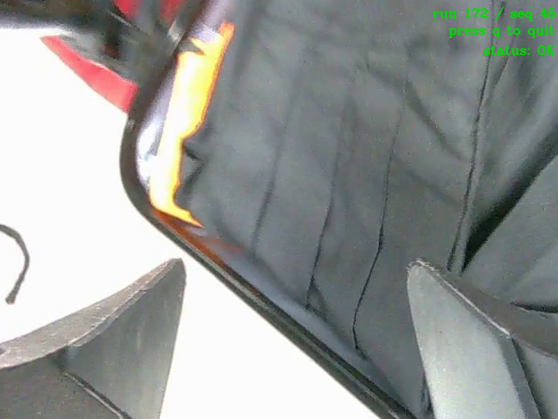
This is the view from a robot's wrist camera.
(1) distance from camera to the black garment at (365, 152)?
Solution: 10.0 inches.
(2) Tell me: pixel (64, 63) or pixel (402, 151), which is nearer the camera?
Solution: Pixel (402, 151).
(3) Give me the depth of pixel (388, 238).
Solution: 9.6 inches.
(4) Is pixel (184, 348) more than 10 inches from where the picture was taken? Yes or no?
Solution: Yes.
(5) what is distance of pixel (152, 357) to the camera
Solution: 4.6 inches.
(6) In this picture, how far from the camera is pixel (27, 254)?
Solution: 22.1 inches.
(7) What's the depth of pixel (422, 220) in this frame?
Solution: 9.0 inches.
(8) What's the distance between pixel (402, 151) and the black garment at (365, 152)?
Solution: 0.9 inches.
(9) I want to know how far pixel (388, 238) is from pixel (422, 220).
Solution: 0.9 inches.
